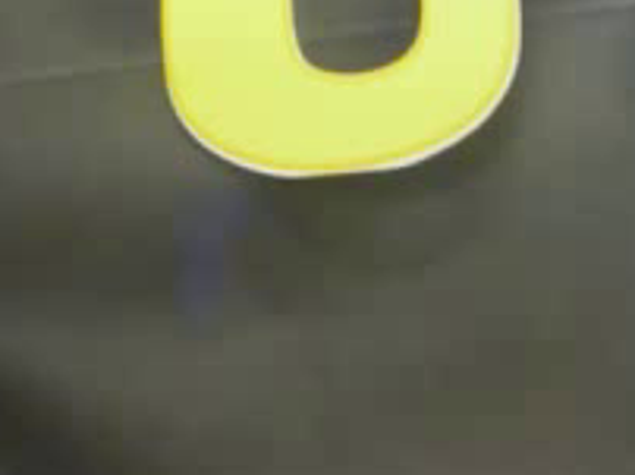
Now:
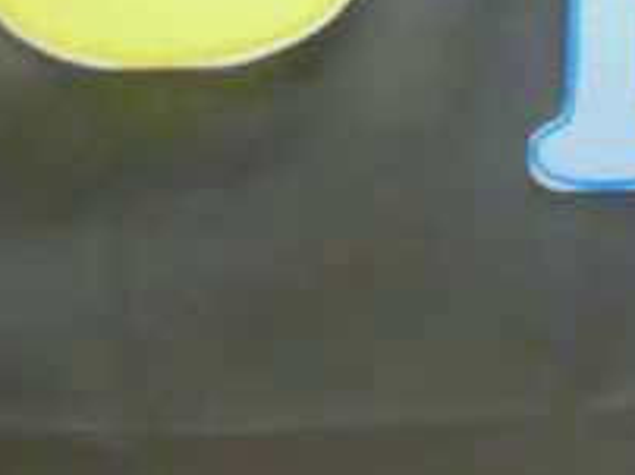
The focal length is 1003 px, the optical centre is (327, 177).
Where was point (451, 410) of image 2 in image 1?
[631, 470]
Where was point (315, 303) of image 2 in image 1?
[499, 375]
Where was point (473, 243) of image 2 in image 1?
out of view
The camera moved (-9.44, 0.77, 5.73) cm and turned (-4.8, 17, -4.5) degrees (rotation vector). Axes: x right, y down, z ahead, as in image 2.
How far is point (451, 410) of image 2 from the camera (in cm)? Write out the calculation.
Same point in image 1: (631, 470)
Lens distortion: too large to triangulate
Depth ≈ 69.0 cm
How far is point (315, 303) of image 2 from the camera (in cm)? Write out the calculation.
Same point in image 1: (499, 375)
Lens distortion: too large to triangulate
Depth ≈ 68.5 cm
